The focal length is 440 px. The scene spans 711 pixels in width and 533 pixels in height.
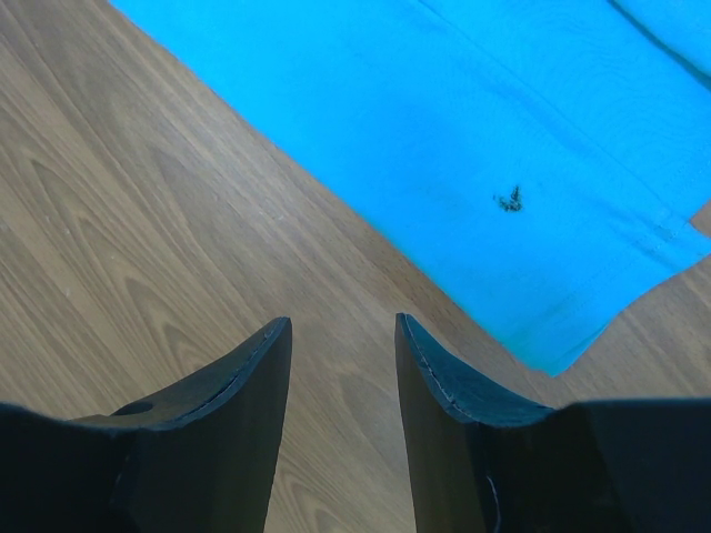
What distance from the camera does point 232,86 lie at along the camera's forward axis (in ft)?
0.72

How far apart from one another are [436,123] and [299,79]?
0.07 metres

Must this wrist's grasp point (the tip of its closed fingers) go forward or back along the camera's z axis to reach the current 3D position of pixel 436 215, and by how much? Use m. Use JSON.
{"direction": "forward", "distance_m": 0.056}

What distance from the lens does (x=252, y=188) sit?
227 millimetres

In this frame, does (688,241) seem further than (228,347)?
No

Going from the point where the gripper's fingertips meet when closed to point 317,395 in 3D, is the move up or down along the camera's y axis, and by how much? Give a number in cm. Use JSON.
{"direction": "down", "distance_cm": 4.9}

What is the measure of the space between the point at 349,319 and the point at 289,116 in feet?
0.35

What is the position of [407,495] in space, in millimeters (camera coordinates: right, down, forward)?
(27, 122, 235)

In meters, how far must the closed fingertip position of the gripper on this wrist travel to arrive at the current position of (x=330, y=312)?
0.08

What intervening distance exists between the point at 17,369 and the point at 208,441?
1.001 feet

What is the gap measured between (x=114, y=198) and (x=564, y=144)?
0.24 m

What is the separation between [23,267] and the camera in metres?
0.27

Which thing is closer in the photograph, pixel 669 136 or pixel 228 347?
pixel 669 136

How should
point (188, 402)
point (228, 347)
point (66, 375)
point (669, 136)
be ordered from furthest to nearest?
1. point (66, 375)
2. point (228, 347)
3. point (669, 136)
4. point (188, 402)

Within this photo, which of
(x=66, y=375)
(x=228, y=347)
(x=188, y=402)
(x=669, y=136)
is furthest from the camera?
(x=66, y=375)

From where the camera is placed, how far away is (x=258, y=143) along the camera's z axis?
0.22 metres

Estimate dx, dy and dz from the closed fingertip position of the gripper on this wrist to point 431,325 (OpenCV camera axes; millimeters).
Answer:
(41, 8, 67)

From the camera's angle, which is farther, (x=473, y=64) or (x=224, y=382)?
(x=473, y=64)

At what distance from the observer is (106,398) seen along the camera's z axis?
27.4 cm

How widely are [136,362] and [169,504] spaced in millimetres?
234

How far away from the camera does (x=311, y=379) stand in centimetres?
23.7

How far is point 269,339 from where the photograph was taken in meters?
0.12

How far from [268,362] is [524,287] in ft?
0.45

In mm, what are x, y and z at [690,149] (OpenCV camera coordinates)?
(135, -49, 176)

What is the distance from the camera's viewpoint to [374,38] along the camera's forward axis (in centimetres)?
19.7

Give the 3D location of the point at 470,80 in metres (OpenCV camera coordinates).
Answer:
(0.049, -0.083, 0.191)

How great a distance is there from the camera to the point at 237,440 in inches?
3.16
